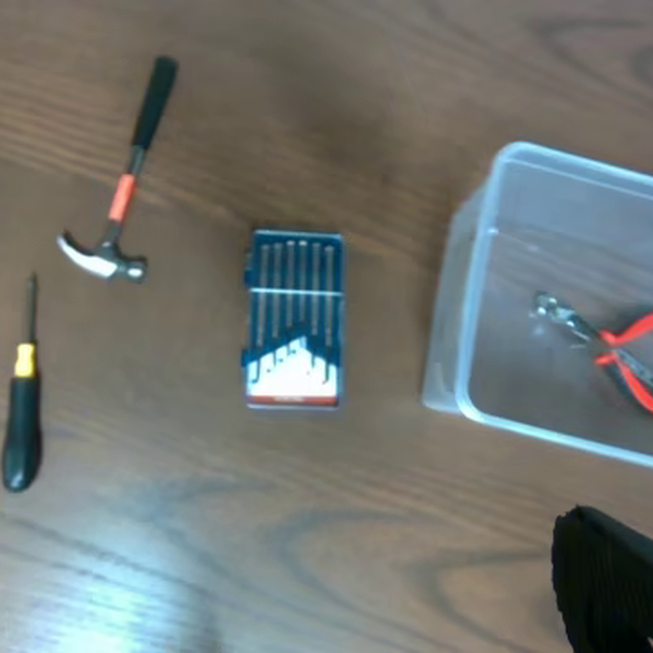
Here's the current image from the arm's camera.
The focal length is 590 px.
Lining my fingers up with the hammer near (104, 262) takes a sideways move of 121 millimetres left.
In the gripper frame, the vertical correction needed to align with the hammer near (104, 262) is 74 millimetres down.
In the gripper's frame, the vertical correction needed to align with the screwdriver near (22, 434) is 167 millimetres down.
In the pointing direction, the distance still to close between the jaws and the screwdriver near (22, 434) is 253 millimetres.
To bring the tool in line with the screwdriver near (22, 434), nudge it left.
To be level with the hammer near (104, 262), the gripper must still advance 334 millimetres.
